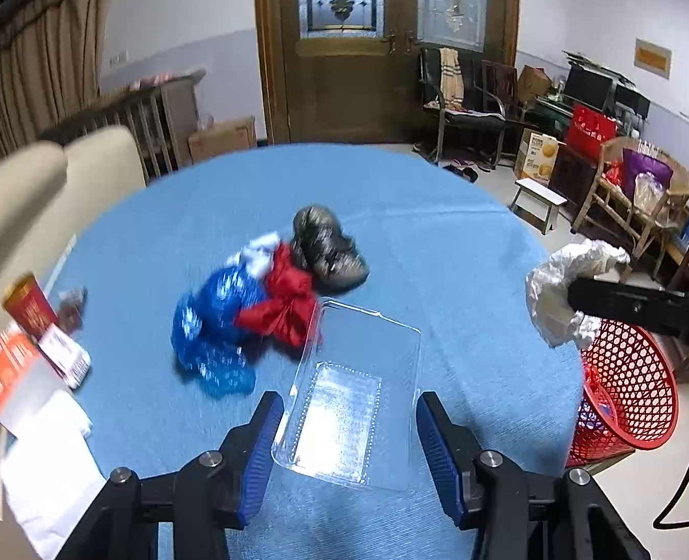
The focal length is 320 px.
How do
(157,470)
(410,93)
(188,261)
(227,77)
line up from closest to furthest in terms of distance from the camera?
(157,470) → (188,261) → (227,77) → (410,93)

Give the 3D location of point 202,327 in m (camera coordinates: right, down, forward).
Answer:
(-0.120, 0.037, 0.242)

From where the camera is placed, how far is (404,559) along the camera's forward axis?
13.8 cm

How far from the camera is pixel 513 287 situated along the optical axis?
32.9 centimetres

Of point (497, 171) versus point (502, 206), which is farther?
point (497, 171)

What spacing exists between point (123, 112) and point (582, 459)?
2.440 metres

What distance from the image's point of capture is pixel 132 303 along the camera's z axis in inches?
12.81

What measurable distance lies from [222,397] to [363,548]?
6.45 inches

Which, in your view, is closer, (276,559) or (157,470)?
(276,559)

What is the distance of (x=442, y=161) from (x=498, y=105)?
68.3 cm

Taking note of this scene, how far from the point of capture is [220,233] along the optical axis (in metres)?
0.425

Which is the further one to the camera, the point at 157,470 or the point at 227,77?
the point at 227,77

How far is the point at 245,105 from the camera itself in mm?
2153

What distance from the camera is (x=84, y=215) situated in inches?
20.76

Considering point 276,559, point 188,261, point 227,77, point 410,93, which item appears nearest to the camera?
point 276,559

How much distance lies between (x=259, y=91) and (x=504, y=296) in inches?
98.03

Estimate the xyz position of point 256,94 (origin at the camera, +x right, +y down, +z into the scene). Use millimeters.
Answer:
(-681, -1494, 2110)

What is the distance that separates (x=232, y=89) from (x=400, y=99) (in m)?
1.372

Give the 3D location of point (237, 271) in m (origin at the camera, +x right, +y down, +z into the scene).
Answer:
(-0.093, -0.009, 0.265)

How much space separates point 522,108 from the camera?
2.169m

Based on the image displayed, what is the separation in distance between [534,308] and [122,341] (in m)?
0.374

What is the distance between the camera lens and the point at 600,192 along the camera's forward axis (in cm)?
132.6

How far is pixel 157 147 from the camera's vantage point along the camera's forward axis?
5.396ft
